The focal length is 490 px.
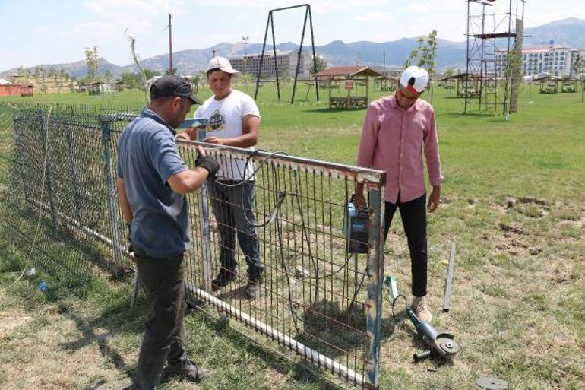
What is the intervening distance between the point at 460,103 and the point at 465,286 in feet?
107

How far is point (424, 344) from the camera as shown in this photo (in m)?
3.73

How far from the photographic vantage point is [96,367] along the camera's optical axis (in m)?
3.53

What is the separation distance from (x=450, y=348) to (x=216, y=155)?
2.25 meters

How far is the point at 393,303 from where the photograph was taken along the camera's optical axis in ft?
14.1

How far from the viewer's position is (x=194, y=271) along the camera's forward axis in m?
4.50

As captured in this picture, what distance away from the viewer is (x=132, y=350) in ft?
12.2

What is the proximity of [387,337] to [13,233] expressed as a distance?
500cm

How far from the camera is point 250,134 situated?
13.9 feet

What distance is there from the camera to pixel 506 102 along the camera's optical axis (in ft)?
70.8

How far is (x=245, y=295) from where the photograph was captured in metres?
4.48

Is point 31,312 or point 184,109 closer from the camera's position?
point 184,109

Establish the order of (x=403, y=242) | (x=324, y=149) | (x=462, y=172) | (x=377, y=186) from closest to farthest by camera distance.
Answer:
(x=377, y=186)
(x=403, y=242)
(x=462, y=172)
(x=324, y=149)

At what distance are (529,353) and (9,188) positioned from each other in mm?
7622

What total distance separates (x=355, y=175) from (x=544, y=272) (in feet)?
11.0

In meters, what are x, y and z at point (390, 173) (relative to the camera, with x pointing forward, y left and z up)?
(3.90, -0.77, 0.17)

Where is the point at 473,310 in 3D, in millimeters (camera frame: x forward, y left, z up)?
(4281, -1572, -1002)

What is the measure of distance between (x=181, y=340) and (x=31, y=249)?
3.24 metres

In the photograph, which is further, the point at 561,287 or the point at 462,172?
the point at 462,172

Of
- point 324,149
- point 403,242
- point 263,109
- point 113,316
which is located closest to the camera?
point 113,316

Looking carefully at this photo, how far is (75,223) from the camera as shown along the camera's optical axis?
5.83 metres

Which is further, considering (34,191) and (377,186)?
(34,191)

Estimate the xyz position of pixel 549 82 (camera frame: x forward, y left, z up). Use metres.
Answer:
(67.50, -35.18, 15.38)
